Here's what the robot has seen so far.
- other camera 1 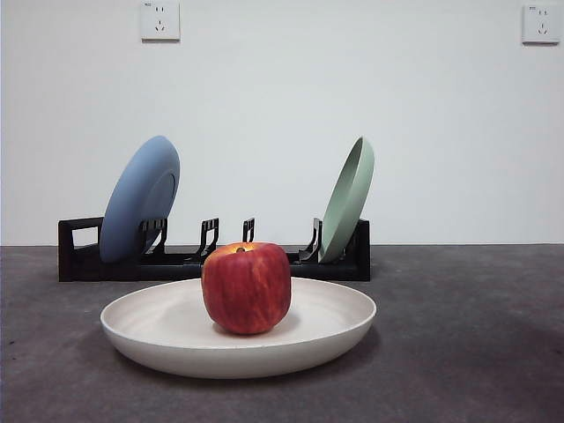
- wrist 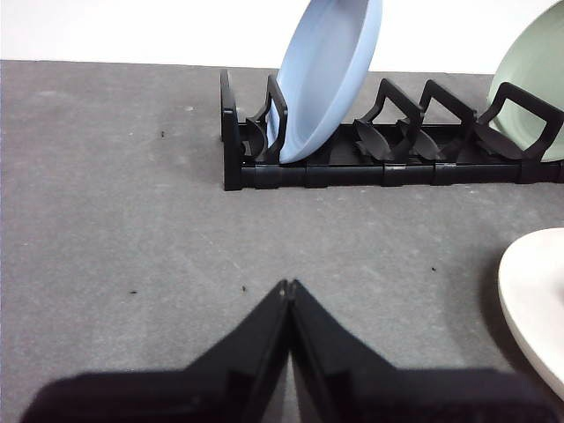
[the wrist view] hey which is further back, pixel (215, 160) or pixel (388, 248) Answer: pixel (215, 160)
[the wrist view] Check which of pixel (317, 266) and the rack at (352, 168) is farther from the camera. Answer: the rack at (352, 168)
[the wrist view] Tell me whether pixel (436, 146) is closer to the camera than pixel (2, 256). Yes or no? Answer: no
